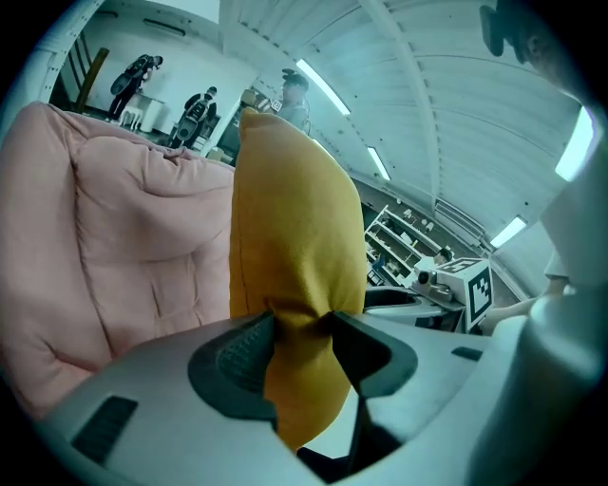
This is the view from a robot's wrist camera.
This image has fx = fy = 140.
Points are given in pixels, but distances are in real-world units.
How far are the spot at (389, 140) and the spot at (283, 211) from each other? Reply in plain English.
Estimated: 3.63 m.
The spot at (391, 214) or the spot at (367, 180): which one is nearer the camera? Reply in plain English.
The spot at (391, 214) is closer.
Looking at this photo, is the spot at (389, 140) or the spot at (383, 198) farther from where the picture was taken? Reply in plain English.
That's the spot at (383, 198).
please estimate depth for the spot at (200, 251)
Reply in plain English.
The spot at (200, 251) sits about 0.30 m away.
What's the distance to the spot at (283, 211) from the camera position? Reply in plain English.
Somewhere near 0.09 m.
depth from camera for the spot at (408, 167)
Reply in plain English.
About 2.65 m from the camera.
